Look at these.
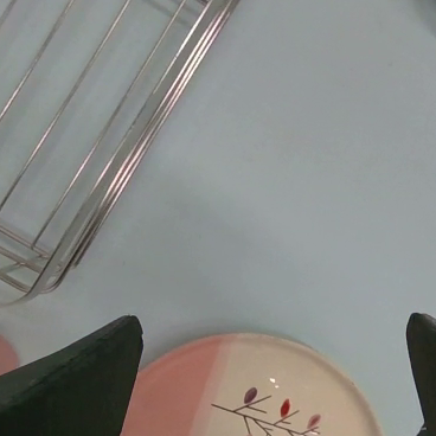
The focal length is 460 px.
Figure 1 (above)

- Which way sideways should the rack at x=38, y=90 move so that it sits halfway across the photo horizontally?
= right
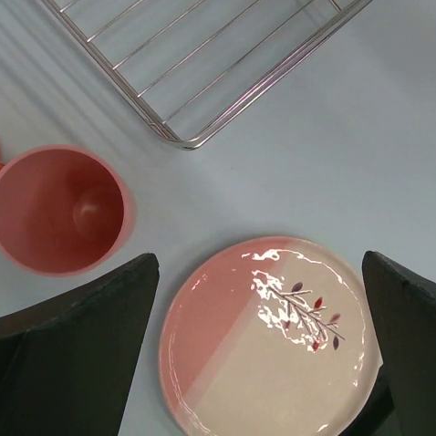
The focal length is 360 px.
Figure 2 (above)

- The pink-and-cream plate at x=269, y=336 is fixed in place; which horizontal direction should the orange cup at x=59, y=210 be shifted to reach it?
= right
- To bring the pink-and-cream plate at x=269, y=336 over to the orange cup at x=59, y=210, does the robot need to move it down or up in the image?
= up
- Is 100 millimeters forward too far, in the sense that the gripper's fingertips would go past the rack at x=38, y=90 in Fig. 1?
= no
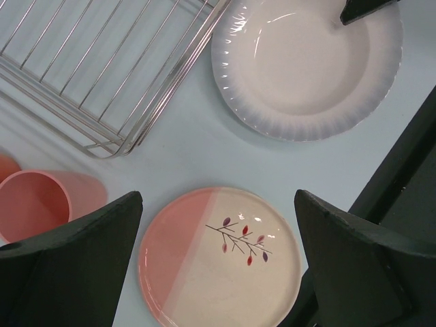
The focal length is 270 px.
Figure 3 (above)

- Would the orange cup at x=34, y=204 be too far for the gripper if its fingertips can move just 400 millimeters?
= no
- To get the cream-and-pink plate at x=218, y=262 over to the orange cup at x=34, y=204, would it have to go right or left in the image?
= left
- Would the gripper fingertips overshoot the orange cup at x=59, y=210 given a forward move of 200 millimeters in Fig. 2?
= yes
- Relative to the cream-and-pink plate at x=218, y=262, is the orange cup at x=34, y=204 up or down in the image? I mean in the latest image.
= up
